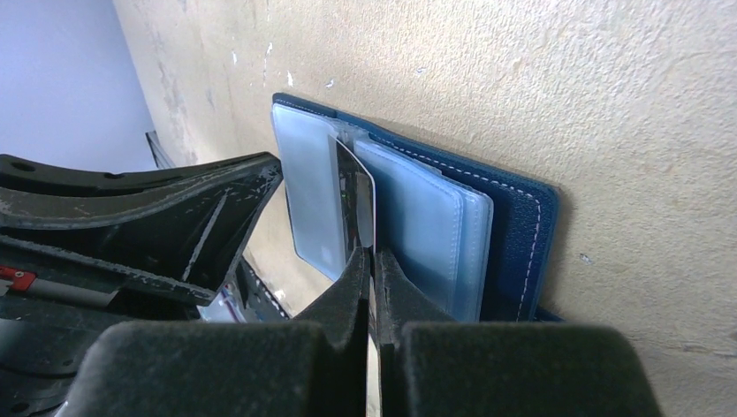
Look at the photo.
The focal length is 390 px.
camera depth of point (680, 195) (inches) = 2.9
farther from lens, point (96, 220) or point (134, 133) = point (134, 133)
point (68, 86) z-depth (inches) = 22.4
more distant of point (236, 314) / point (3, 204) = point (236, 314)
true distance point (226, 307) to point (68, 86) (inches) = 15.7
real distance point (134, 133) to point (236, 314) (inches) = 14.5
